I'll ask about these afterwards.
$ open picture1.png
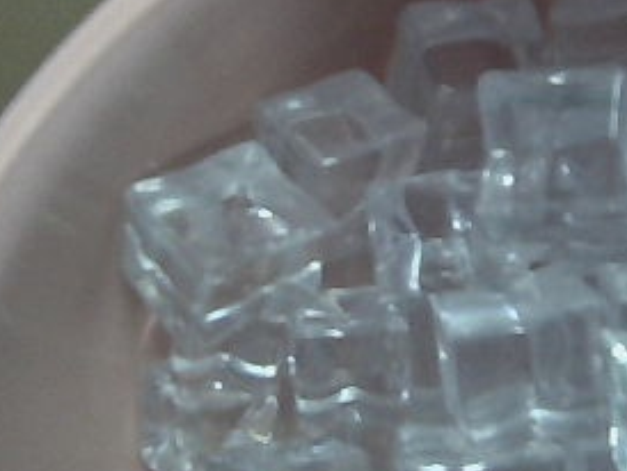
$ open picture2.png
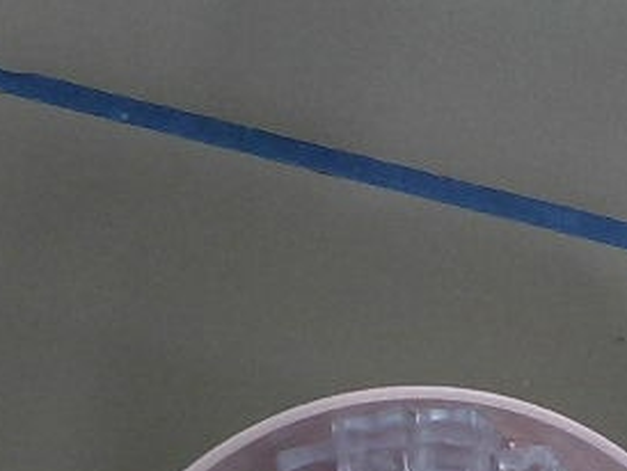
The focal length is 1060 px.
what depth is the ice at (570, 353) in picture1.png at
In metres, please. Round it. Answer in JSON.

{"result_m": 0.15}

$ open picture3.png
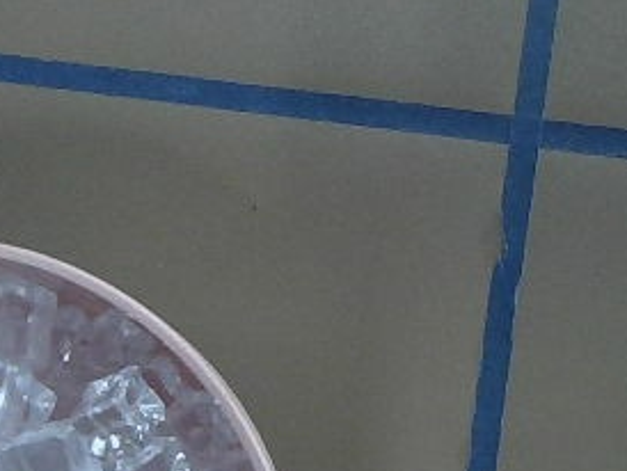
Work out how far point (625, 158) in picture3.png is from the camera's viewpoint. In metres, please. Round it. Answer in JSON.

{"result_m": 0.35}

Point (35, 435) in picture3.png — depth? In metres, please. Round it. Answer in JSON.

{"result_m": 0.32}

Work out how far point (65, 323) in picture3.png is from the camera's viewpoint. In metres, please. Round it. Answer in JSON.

{"result_m": 0.33}

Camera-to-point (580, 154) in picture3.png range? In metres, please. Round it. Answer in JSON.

{"result_m": 0.36}

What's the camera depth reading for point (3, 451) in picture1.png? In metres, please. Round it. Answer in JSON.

{"result_m": 0.15}

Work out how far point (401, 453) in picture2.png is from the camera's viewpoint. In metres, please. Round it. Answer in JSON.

{"result_m": 0.33}

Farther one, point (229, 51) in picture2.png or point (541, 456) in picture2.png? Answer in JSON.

{"result": "point (229, 51) in picture2.png"}

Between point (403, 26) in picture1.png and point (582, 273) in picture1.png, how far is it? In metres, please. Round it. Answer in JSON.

{"result_m": 0.05}

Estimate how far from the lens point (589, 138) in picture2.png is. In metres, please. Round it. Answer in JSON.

{"result_m": 0.39}

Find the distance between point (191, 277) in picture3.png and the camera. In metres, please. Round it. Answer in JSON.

{"result_m": 0.37}

